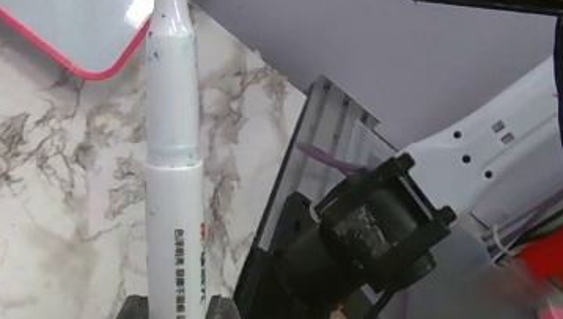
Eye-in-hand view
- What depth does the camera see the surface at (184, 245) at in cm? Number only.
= 11.3
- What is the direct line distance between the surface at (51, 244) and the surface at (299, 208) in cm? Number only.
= 26.2
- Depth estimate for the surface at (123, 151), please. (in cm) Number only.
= 54.2
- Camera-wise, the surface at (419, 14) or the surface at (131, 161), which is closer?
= surface at (131, 161)
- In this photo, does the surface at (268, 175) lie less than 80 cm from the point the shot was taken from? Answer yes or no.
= Yes
